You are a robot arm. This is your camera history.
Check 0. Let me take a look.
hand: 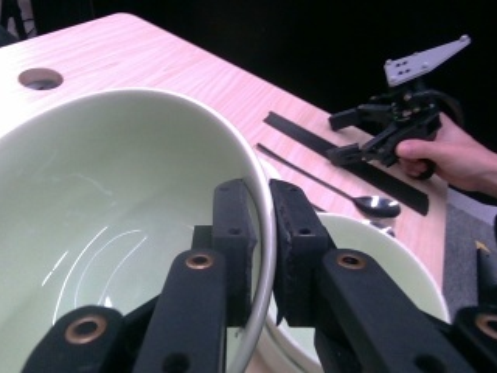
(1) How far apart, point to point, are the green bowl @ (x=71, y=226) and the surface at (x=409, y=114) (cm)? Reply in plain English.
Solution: Straight line: 38.9 cm.
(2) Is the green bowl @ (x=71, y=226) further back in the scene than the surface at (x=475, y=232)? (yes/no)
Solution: no
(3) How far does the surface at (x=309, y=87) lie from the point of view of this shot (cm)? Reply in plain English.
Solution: I'd say 100.4 cm.
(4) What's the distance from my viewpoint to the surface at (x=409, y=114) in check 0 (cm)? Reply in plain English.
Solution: It's roughly 41.5 cm from the lens.
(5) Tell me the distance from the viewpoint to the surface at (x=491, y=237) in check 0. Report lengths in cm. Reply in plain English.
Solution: The surface at (x=491, y=237) in check 0 sits about 162.6 cm away.
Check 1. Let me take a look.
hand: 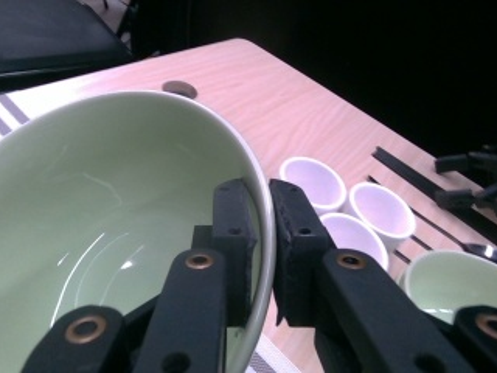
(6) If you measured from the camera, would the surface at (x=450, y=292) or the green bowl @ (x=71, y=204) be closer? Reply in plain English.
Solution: The green bowl @ (x=71, y=204) is closer.
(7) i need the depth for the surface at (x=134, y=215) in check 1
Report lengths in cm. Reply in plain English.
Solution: About 17.5 cm from the camera.
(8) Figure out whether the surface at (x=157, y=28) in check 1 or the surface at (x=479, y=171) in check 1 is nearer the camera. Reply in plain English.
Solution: Should be the surface at (x=479, y=171) in check 1.
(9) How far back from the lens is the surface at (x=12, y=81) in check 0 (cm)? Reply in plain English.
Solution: 38.0 cm or so.
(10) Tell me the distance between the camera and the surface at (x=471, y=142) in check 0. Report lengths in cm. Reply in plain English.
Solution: Approximately 42.2 cm.
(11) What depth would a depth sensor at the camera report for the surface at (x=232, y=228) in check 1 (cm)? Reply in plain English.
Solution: Approximately 8.0 cm.
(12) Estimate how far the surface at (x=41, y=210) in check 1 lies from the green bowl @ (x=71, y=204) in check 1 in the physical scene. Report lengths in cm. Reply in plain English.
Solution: Around 1.4 cm.
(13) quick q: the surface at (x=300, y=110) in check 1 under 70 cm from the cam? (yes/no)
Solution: yes
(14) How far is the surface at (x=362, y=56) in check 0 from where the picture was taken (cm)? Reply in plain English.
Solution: The surface at (x=362, y=56) in check 0 sits about 88.8 cm away.
